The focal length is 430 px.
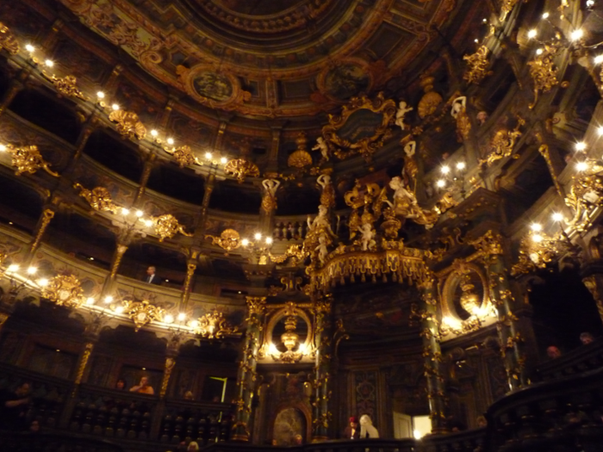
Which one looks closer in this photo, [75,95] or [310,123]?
[75,95]

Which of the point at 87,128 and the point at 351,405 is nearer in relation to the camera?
the point at 351,405

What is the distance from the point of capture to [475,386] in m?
10.8

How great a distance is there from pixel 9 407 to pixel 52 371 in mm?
4757

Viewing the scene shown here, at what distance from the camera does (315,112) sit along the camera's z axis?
62.4ft

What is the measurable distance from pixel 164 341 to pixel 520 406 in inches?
520

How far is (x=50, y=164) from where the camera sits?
13633mm

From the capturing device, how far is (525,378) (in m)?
8.72

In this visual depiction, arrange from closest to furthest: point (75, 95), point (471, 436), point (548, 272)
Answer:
point (471, 436)
point (548, 272)
point (75, 95)

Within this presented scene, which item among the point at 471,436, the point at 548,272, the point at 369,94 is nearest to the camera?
the point at 471,436

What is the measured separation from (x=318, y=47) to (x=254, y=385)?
13385mm

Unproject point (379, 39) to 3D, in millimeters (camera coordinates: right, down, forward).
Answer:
(3061, -7340, 16938)

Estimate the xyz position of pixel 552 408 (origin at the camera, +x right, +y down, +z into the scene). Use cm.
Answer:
(266, 193, 457)

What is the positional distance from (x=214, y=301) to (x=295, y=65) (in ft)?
34.7

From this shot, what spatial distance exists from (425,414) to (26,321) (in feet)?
42.5

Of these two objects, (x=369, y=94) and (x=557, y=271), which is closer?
(x=557, y=271)

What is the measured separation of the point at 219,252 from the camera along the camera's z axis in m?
16.0

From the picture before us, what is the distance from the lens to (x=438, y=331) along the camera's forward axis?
1148 cm

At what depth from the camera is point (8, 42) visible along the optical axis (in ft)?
43.9

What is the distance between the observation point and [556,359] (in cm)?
805

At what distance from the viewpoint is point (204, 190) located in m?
18.5

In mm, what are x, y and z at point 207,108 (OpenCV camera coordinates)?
(-4124, -5122, 18859)

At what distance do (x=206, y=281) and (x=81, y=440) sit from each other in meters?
7.90
